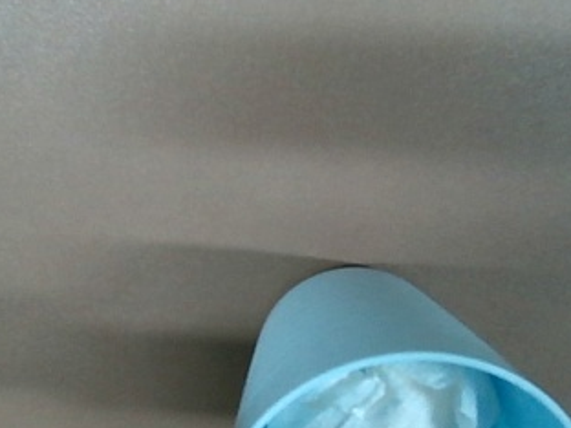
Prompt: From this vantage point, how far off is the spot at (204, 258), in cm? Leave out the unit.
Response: 21.4

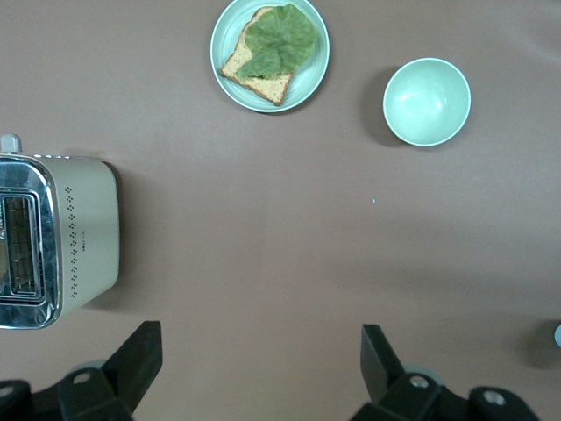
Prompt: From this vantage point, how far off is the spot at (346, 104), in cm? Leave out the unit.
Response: 58.9

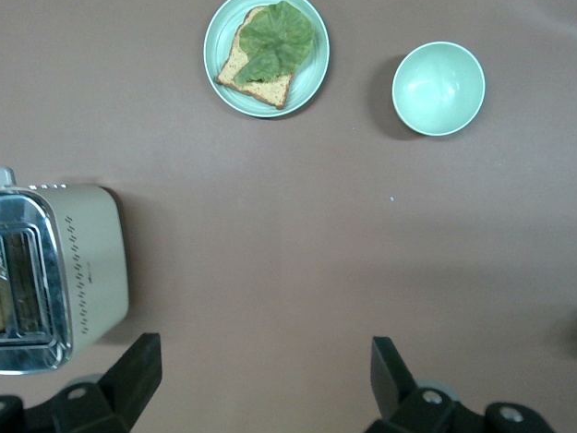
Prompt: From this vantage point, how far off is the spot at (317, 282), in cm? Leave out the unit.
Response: 62.3

